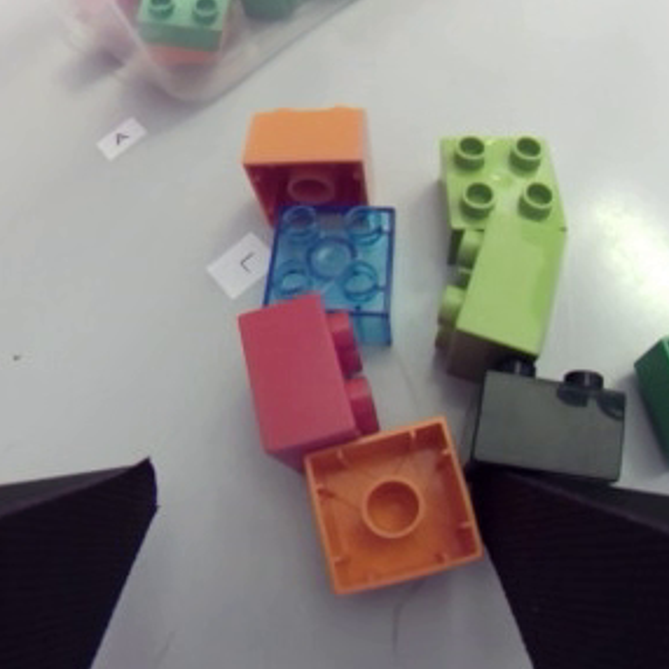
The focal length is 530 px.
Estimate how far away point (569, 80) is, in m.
0.164
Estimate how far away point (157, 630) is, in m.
0.122
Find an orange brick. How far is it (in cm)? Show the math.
Pixel: (394, 515)
Endpoints: (318, 527), (465, 487)
Span in pixels = sqrt((465 - 318)**2 + (527 - 487)**2) = 152 px
Real span ~ 3.1 cm
Distance from the camera = focal length * real span / span in pixels = 530 * 3.1 / 152 = 10.8 cm
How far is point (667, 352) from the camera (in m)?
0.103
